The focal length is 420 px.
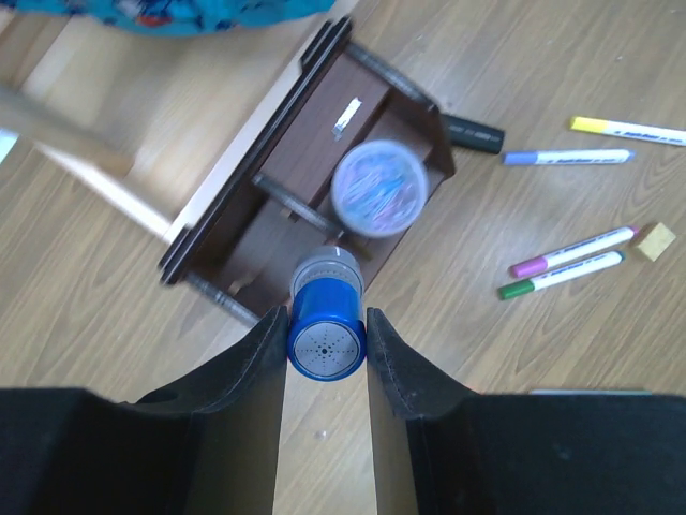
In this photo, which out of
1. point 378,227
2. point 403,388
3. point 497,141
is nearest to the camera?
point 403,388

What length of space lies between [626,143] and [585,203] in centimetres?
7.1

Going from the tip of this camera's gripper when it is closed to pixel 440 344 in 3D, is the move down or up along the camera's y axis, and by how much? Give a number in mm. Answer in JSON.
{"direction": "down", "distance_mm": 60}

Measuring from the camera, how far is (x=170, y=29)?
345mm

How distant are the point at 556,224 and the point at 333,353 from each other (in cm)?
33.8

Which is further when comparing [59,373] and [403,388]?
[59,373]

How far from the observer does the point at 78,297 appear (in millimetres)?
398

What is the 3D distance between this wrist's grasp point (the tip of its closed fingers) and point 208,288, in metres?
0.140

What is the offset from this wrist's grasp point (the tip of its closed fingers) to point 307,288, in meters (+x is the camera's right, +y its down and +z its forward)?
(-0.009, -0.009, 0.019)

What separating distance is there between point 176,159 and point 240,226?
11.7 centimetres

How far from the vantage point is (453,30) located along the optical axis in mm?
397

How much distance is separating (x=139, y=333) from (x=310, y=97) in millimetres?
279

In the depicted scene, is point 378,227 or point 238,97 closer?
point 378,227

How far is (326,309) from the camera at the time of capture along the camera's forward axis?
5.75 inches

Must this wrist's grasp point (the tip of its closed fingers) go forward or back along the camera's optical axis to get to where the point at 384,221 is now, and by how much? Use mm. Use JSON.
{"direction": "forward", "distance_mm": 124}

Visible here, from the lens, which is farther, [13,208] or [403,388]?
[13,208]

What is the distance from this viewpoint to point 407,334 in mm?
403

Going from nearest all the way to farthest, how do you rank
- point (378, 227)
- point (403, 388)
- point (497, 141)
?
point (403, 388), point (378, 227), point (497, 141)

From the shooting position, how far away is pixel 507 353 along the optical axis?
40.5 centimetres

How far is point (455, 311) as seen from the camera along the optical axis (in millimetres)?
403

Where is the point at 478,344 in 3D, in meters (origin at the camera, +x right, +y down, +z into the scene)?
(0.128, 0.079, 0.404)

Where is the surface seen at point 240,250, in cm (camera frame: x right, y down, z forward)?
(-8.7, -1.0, 34.7)

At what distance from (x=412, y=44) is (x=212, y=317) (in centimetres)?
32.1

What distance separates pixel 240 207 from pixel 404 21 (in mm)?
253

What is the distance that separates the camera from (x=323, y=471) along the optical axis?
0.405 meters

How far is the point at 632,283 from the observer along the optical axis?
0.405m

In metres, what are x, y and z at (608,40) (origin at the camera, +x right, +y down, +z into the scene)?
(0.252, -0.214, 0.399)
